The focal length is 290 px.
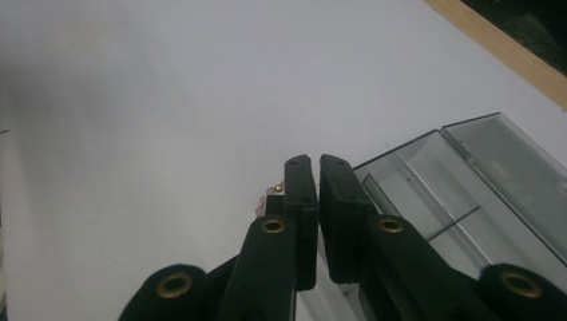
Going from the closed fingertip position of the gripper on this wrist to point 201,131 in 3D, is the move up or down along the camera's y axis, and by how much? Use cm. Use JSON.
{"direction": "up", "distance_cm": 3.1}

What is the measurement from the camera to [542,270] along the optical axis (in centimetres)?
18.7

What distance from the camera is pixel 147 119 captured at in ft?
0.817

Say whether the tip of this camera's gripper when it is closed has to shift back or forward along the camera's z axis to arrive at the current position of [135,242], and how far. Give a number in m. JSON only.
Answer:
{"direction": "forward", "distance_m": 0.083}

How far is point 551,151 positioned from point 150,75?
1.298 ft

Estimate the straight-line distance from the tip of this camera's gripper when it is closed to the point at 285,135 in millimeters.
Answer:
148

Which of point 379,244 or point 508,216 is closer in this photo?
point 379,244

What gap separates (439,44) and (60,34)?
1.393 ft

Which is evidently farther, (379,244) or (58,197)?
(58,197)

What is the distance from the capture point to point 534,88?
33.0 cm

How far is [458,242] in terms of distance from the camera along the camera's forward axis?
0.714ft

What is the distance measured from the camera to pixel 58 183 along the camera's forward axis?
21.0 centimetres

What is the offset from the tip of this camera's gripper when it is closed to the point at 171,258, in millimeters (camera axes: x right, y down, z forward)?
(-83, 59, 80)

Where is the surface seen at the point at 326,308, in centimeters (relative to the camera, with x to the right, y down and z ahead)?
(2.8, 9.6, 18.7)

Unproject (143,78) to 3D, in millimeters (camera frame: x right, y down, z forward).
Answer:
(-132, -78, 274)

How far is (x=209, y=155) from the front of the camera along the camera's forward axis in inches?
9.36

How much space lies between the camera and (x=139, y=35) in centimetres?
30.5

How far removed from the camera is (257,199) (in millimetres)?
222

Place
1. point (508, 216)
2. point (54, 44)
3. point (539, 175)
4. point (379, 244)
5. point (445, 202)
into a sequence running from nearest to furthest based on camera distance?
point (379, 244) → point (508, 216) → point (445, 202) → point (539, 175) → point (54, 44)

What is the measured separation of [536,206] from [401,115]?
0.135m

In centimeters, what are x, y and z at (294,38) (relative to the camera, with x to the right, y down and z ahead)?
(1.4, -14.0, 33.4)

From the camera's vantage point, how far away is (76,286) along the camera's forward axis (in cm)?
17.7

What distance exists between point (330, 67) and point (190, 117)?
15.8 cm

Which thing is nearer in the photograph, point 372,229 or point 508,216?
point 372,229

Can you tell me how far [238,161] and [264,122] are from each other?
0.047 meters

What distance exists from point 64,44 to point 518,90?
48.5 cm

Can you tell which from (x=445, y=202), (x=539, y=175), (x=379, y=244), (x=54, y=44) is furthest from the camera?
(x=54, y=44)
